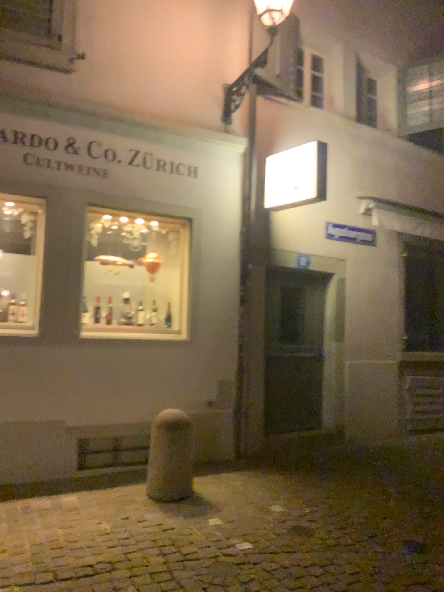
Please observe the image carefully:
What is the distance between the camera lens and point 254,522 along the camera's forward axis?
3.64m

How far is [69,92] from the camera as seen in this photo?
4527 mm

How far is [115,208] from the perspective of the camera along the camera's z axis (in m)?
4.81

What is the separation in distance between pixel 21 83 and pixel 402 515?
15.8ft

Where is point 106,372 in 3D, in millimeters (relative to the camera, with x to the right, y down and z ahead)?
(-1075, 775, 4656)

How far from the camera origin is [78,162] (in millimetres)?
4641

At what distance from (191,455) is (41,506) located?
1.56m

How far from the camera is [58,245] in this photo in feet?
14.9

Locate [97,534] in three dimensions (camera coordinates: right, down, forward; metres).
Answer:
(-0.84, 1.65, 3.35)

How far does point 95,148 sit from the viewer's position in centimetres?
472

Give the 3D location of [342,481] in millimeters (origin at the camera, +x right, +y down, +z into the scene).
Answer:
(1124, 1775, 4609)

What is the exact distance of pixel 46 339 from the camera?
14.7ft

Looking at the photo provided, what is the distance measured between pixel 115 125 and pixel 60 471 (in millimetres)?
3278

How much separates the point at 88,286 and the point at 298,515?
9.06 feet

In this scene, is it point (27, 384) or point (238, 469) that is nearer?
point (27, 384)

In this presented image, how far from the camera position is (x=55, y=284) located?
455 cm

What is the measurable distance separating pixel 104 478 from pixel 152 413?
0.73m

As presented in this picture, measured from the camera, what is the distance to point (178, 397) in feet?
16.3

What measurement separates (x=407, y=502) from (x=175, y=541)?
2.06 meters
